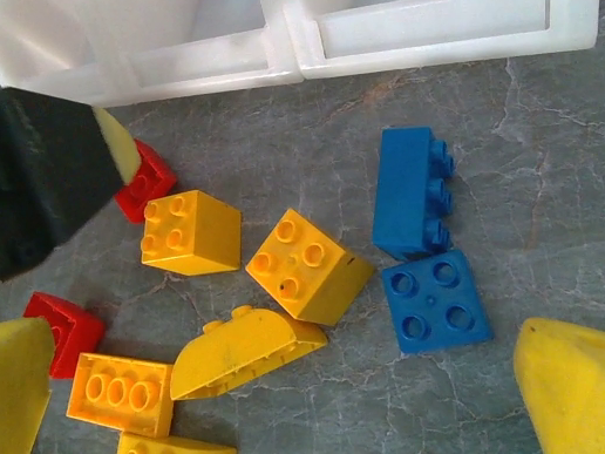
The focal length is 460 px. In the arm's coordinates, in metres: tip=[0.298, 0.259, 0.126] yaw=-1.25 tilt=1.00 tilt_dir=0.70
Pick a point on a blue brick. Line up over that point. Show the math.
Blue brick: pixel (432, 292)
Where the gripper would land: (423, 362)
Gap right in the image ~ 0.011 m
Gap up in the image ~ 0.023 m
Image right, in the arm's axes = (cos(yaw), sin(yaw)) = (cos(-1.25), sin(-1.25)) = (0.315, -0.949)
Image up, in the arm's axes = (-sin(yaw), cos(yaw)) = (0.949, 0.315)
Move = gap right * image right + gap up * image up = 0.011 * (0.315, -0.949) + 0.023 * (0.949, 0.315) = (0.025, -0.003) m
Goal = tip + move = (0.298, 0.259) + (0.025, -0.003) = (0.323, 0.256) m
Length of the move = sqrt(0.025**2 + (-0.003)**2) = 0.025 m
Lined up already (within 0.02 m)? 0.025 >= 0.02, so no
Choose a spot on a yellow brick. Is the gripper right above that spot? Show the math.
Yellow brick: pixel (191, 231)
Where the gripper would land: (423, 362)
Gap right in the image ~ -0.089 m
Gap up in the image ~ 0.056 m
Image right, in the arm's axes = (cos(yaw), sin(yaw)) = (cos(-1.25), sin(-1.25)) = (0.315, -0.949)
Image up, in the arm's axes = (-sin(yaw), cos(yaw)) = (0.949, 0.315)
Move = gap right * image right + gap up * image up = -0.089 * (0.315, -0.949) + 0.056 * (0.949, 0.315) = (0.025, 0.102) m
Goal = tip + move = (0.298, 0.259) + (0.025, 0.102) = (0.323, 0.361) m
Length of the move = sqrt(0.025**2 + 0.102**2) = 0.105 m
Lined up (within 0.02 m)? 0.105 >= 0.02, so no
